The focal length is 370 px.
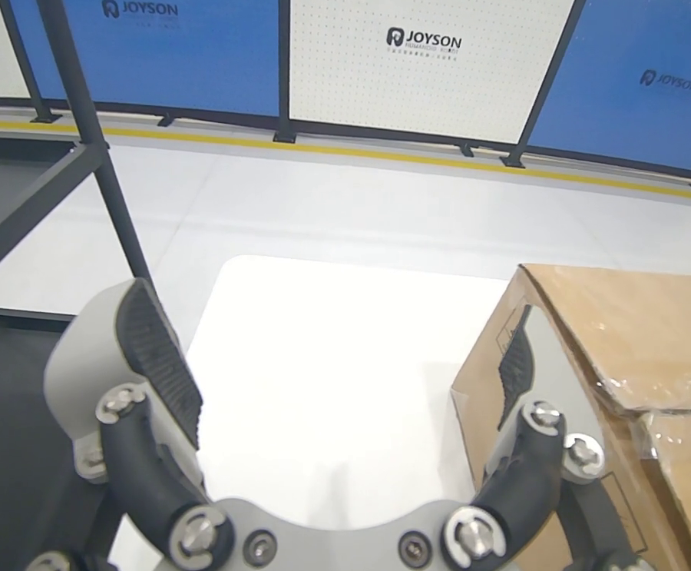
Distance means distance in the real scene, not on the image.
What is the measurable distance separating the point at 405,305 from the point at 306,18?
2017 mm

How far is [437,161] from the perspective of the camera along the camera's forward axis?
2.306m

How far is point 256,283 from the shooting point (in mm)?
438

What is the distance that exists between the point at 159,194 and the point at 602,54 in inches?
97.54

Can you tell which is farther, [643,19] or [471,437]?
[643,19]

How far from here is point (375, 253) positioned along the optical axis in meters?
1.584

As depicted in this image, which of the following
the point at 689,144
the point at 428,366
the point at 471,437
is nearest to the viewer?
the point at 471,437

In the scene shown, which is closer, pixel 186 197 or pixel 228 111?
pixel 186 197

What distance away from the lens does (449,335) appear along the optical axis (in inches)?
16.29

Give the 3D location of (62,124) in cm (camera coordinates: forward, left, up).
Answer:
(209.1, 169.7, 96.8)

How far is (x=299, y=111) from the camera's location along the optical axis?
2.193m

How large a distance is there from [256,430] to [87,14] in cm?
249.6

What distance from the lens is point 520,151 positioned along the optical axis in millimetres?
2370

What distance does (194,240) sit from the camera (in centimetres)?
149.4

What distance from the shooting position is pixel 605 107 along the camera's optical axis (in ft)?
7.191

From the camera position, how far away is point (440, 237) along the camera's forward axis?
1.716 meters

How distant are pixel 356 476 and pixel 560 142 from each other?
8.856 ft

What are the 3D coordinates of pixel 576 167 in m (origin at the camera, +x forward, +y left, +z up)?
(2.493, -1.570, 0.807)

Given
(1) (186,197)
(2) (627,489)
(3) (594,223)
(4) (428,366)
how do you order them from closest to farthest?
(2) (627,489)
(4) (428,366)
(1) (186,197)
(3) (594,223)

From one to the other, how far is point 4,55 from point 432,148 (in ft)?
8.414

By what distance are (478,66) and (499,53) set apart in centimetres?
12.0

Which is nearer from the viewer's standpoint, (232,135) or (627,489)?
(627,489)

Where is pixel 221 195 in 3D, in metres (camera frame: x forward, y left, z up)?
(1.761, 0.599, 0.437)
